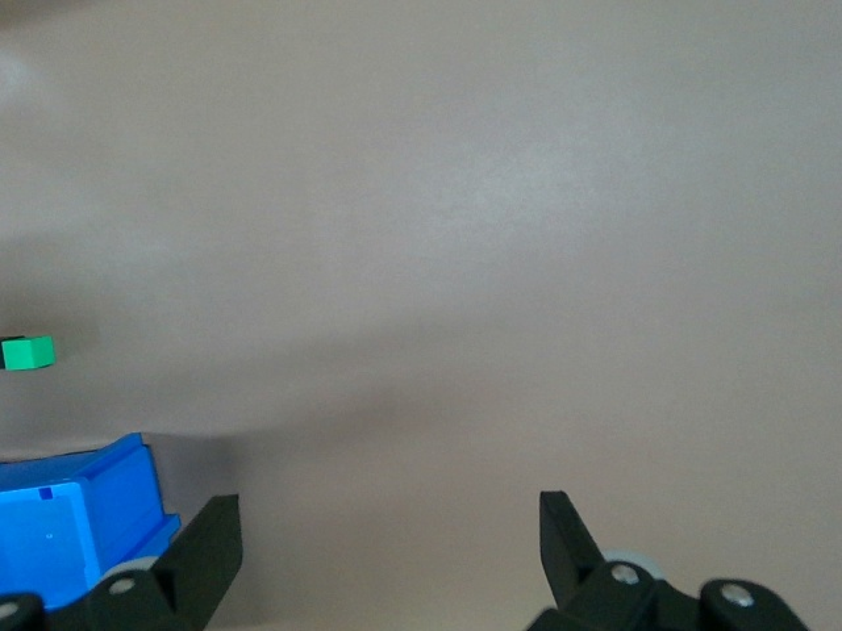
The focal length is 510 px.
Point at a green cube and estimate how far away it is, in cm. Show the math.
Location: (28, 351)
Endpoints: (27, 337), (28, 370)
Size in the image = sqrt((28 - 27)^2 + (370 - 337)^2) = 33 px
True size: about 3.9 cm
Depth = focal length * true size / size in the image = 510 * 3.9 / 33 = 60.3 cm
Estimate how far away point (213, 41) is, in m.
0.577
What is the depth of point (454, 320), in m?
0.613
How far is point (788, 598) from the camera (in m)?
0.643
